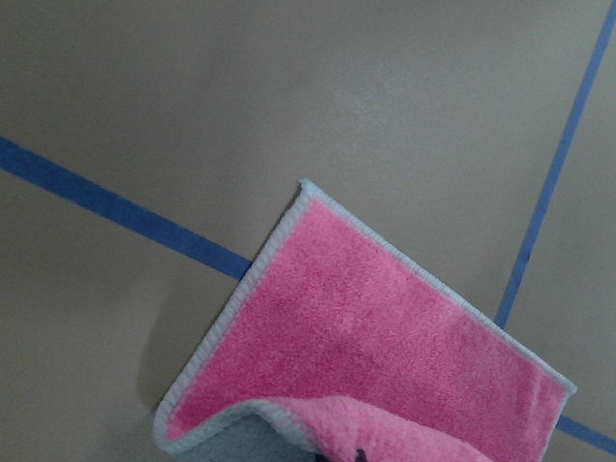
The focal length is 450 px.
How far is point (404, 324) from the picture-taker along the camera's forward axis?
24.0 cm

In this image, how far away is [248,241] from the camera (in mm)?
202

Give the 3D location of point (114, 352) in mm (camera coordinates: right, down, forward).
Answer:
(-77, 48, 180)

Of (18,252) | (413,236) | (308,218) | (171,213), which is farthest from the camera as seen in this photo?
(413,236)

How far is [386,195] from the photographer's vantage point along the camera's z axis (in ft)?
0.768

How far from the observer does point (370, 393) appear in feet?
0.765

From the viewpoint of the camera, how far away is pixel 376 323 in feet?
0.764

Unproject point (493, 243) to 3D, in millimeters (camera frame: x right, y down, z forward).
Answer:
(111, 8, 269)

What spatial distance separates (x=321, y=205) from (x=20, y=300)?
12.9cm

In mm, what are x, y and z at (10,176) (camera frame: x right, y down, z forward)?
(-107, -20, 162)

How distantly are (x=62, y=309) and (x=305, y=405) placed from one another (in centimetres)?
9.9

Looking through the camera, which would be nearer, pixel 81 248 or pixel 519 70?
pixel 81 248

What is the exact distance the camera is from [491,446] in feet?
0.894

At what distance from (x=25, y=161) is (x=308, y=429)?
140 mm

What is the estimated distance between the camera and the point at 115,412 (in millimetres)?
181

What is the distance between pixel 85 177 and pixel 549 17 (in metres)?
0.283

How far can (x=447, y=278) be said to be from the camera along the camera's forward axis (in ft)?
0.836

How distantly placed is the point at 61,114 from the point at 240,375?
0.424ft

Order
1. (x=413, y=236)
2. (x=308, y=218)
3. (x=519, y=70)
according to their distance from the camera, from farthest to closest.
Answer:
(x=519, y=70)
(x=413, y=236)
(x=308, y=218)

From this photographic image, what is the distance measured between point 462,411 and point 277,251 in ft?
0.496

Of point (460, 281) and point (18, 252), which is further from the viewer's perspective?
point (460, 281)

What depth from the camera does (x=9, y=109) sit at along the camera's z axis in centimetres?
16.1
